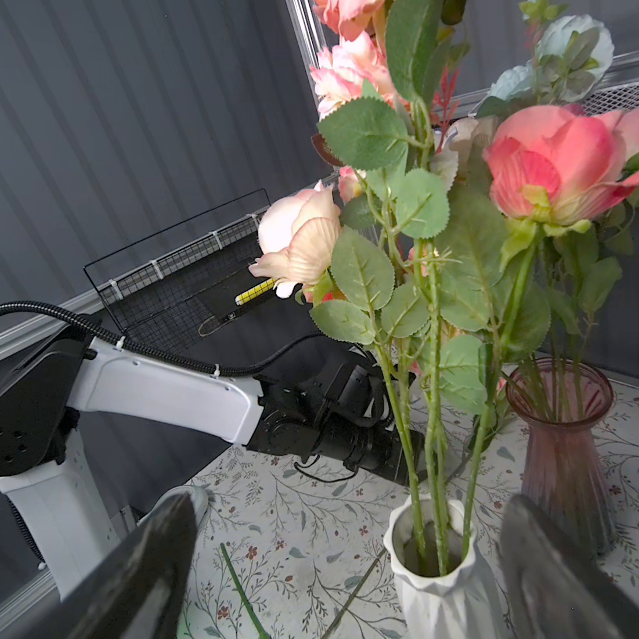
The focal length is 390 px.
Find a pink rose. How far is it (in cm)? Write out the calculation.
Position in the image: (555, 158)
Edge pixels: (507, 119), (599, 214)
Apparent size = √((599 − 507)² + (214 − 119)²) = 132 px
Physical size ≈ 7.1 cm
Distance = focal length × physical size / apparent size = 390 × 7.1 / 132 = 21.0 cm
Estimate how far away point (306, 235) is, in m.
0.26
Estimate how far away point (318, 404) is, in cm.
46.4
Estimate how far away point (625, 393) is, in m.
0.63
